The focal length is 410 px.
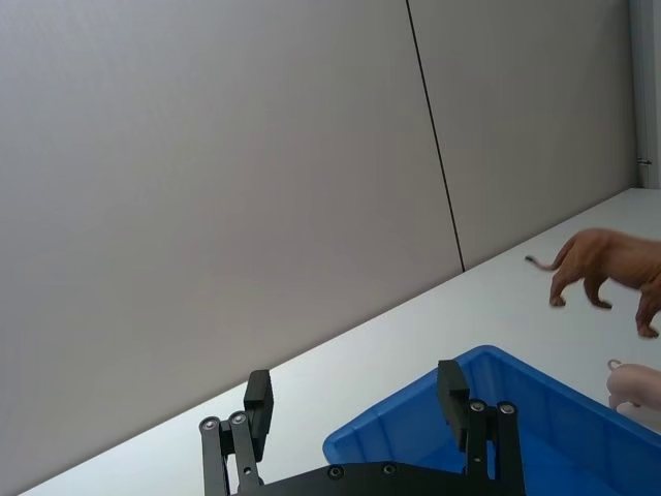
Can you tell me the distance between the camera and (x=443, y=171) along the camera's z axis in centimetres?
61.8

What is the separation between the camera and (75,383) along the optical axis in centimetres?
46.3

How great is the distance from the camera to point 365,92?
0.546m

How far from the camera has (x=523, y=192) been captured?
0.688 m

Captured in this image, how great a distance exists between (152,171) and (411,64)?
0.371 metres

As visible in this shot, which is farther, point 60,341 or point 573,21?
point 573,21

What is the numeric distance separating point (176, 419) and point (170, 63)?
0.424 meters

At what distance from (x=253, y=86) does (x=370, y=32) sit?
175mm

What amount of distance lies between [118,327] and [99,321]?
0.021 meters

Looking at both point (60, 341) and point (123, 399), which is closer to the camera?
point (60, 341)

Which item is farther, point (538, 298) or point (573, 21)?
point (573, 21)

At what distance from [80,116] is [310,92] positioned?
262 mm

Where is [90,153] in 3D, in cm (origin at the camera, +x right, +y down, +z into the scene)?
(-26.1, -9.6, 43.5)

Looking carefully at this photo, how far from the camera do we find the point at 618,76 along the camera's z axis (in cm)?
71.7

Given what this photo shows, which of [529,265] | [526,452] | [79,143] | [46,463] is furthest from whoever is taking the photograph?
[529,265]

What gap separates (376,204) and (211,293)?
0.257 meters

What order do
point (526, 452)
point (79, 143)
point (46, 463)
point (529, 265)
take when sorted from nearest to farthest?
point (526, 452)
point (79, 143)
point (46, 463)
point (529, 265)

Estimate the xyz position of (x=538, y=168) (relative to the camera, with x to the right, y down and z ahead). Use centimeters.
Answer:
(35.2, -12.5, 69.0)

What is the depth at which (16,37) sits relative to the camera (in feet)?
1.292

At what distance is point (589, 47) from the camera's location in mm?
676

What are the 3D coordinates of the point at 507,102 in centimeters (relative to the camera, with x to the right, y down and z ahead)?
(27.6, -21.9, 63.7)

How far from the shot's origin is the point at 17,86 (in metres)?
0.401

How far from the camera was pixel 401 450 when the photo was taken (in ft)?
1.111
